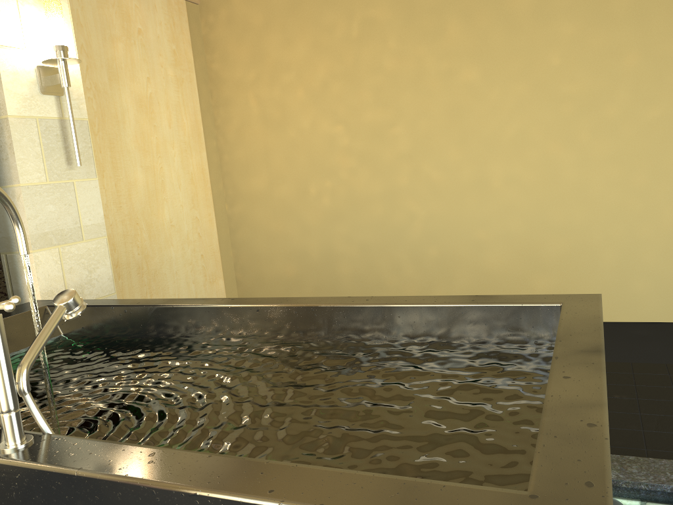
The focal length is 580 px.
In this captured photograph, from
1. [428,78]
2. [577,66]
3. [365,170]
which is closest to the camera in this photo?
[577,66]

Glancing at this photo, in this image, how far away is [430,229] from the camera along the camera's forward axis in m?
4.06

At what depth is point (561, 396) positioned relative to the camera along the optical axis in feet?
3.10

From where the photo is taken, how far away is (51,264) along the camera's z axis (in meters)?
2.79

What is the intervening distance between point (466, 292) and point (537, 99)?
1.35 metres

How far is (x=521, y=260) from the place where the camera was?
3.85m

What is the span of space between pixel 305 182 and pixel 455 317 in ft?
9.55

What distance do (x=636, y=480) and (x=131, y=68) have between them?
3.55 m

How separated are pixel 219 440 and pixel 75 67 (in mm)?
2473

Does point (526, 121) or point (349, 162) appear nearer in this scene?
point (526, 121)

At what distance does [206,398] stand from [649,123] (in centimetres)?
314

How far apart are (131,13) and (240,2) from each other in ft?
2.88

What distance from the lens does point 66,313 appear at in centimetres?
115

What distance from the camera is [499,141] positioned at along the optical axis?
378 centimetres

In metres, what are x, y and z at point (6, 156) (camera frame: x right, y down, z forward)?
(-1.51, -0.40, 2.66)

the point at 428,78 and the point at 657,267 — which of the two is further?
the point at 428,78

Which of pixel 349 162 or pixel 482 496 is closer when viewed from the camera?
pixel 482 496

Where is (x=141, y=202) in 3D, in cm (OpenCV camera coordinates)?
(-128, -27, 382)

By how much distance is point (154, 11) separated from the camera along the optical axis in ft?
13.2

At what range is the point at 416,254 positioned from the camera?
413 cm

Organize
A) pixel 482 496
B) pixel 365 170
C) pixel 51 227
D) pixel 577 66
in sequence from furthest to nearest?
pixel 365 170
pixel 577 66
pixel 51 227
pixel 482 496

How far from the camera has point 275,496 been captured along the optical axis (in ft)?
2.44

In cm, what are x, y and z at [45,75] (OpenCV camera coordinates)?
(-139, -81, 279)
